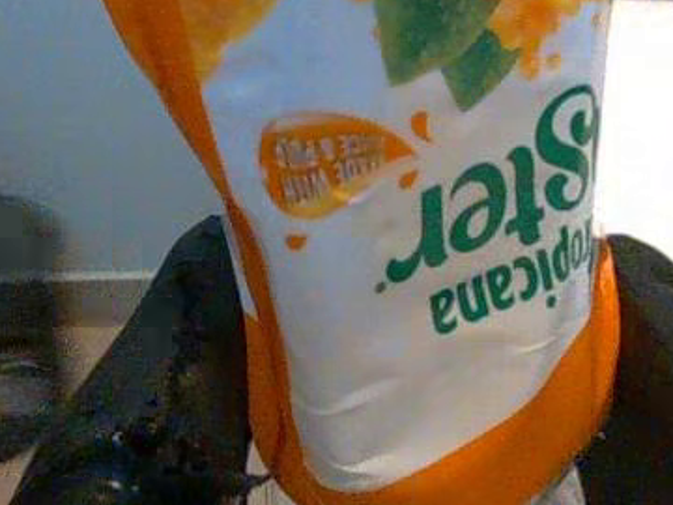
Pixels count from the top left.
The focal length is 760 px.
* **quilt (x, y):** no quilt in view
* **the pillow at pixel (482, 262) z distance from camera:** not in this picture
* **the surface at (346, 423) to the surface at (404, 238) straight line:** 17 millimetres
